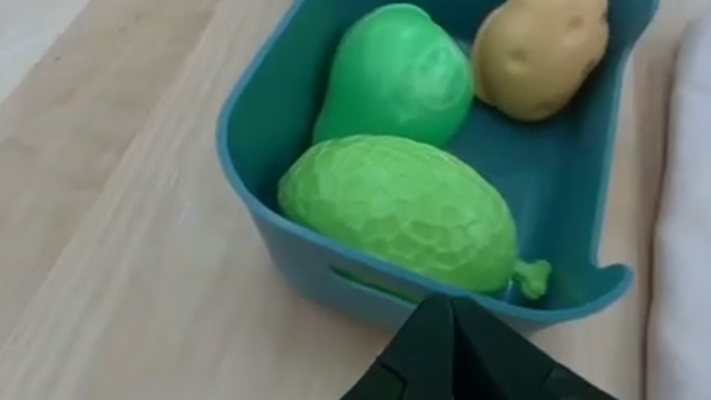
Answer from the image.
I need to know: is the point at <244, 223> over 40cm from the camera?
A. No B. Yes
A
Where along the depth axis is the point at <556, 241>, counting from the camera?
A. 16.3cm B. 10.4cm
A
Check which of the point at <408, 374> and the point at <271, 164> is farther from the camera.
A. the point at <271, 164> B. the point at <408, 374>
A
